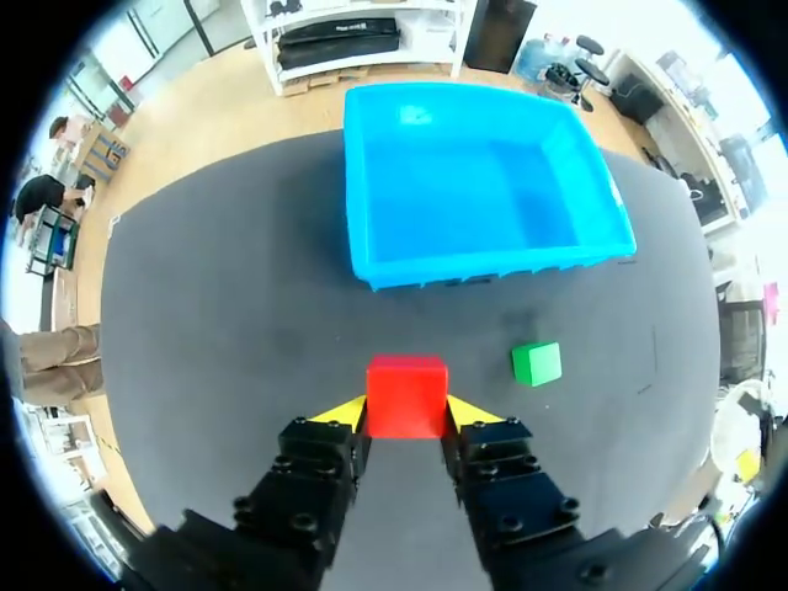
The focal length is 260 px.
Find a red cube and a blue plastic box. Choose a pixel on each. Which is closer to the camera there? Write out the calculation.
Red cube: at (406, 384), depth ≈ 9.5 cm
Blue plastic box: at (474, 181), depth ≈ 22.0 cm
Compare the depths: 9.5 < 22.0
Closer: red cube
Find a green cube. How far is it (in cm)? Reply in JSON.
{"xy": [537, 360], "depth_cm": 17.4}
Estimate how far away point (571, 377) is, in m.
0.202
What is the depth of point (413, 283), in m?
0.205
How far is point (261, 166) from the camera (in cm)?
22.0
